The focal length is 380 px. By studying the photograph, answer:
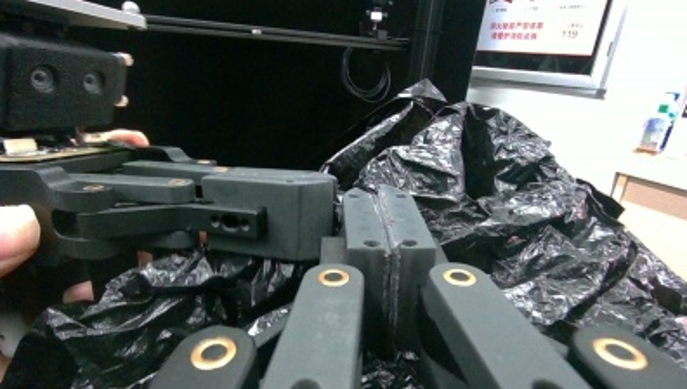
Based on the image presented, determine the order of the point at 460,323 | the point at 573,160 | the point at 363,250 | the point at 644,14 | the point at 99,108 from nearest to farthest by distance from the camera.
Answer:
the point at 460,323
the point at 363,250
the point at 99,108
the point at 644,14
the point at 573,160

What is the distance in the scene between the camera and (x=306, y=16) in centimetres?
134.8

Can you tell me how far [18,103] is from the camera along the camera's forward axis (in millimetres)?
132

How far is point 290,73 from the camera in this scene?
4.576 ft

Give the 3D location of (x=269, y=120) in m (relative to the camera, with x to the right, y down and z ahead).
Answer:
(-0.279, -0.279, 1.423)

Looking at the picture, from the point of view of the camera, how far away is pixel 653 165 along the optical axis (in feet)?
3.930

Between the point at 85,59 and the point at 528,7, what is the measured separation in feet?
5.331

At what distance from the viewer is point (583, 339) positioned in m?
0.055

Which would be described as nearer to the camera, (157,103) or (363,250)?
(363,250)

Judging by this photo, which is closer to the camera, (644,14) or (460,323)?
(460,323)

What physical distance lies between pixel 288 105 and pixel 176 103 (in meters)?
0.408

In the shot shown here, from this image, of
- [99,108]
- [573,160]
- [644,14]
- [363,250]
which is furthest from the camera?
[573,160]

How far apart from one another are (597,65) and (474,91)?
1.672 ft

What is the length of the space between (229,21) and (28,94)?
120.4 centimetres

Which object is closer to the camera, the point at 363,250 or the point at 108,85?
the point at 363,250

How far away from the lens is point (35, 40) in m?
0.137

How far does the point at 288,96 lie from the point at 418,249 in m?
1.421

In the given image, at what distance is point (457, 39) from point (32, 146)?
4.862 ft

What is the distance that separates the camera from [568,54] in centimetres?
133.0

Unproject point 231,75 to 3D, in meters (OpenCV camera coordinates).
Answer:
(-0.379, -0.403, 1.270)

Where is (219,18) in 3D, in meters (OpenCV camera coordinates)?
(-0.390, -0.554, 1.174)

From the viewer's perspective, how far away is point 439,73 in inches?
58.65

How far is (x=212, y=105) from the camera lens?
4.186 ft
